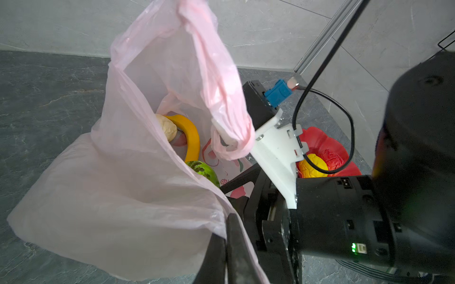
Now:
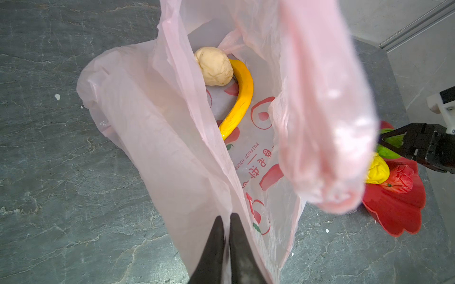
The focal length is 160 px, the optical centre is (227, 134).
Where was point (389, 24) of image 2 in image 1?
[293, 55]
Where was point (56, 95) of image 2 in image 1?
out of view
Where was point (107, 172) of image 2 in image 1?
[53, 273]
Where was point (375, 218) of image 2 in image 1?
hidden
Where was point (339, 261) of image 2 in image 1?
[318, 264]
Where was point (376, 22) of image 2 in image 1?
[284, 56]
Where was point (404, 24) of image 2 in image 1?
[303, 53]
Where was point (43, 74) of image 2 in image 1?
out of view
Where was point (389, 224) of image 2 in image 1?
hidden
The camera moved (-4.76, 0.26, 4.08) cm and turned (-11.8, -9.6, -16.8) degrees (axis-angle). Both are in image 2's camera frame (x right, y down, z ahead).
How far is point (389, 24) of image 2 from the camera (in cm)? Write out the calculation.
In image 1: (293, 55)
Lens distortion: small, but non-square pixels can throw off triangulation
Depth by eye ≈ 57.4 cm
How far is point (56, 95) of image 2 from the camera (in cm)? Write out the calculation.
In image 1: out of view, so can't triangulate
Depth by eye ≈ 24.1 cm
